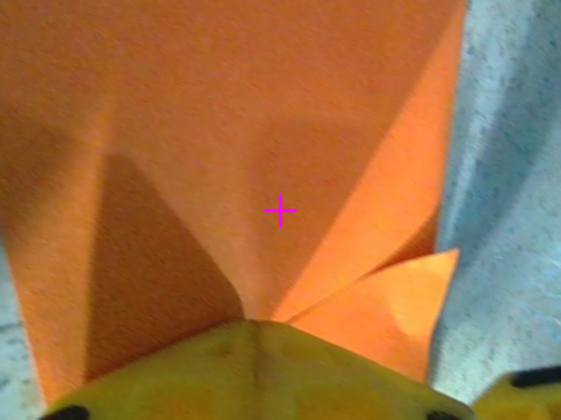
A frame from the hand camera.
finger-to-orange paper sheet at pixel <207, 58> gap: 5 cm.
